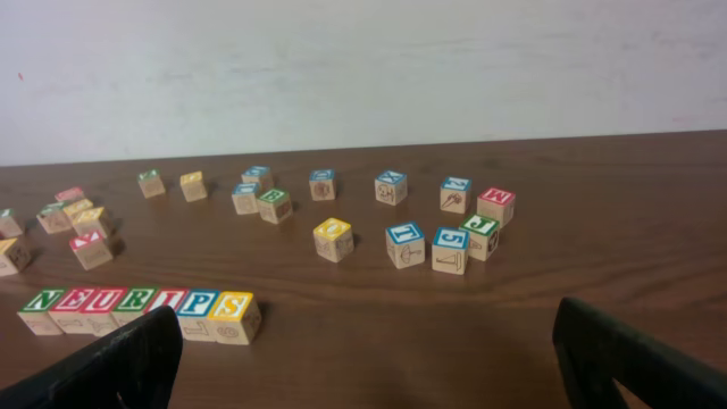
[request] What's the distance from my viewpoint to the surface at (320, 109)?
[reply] 60.8 centimeters
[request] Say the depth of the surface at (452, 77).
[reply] 55.9 centimeters
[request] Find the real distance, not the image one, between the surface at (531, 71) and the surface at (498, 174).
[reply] 17.4 centimeters
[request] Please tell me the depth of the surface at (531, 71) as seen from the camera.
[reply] 54.3 centimeters
